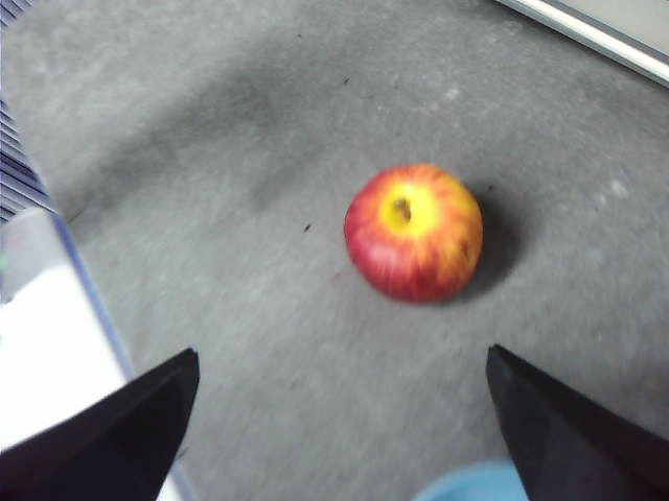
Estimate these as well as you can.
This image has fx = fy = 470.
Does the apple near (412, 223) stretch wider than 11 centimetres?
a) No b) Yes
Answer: a
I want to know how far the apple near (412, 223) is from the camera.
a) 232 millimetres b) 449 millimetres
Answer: a
